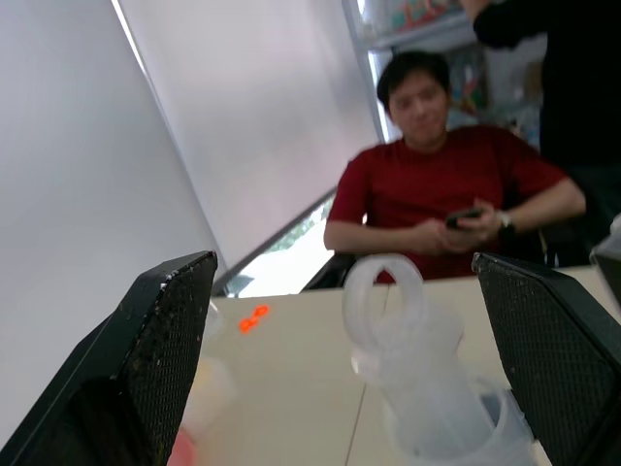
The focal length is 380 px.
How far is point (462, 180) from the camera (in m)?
0.971
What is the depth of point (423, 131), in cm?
95.7
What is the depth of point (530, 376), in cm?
7.8
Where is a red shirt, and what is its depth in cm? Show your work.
Position in the image: (398, 184)
Endpoints: (336, 197), (538, 156)
Size in pixels = √((538 - 336)² + (197 - 156)²) = 206 px
Real size ≈ 52.8 cm
Distance from the camera = focal length × real size / size in pixels = 380 × 52.8 / 206 = 97.4 cm
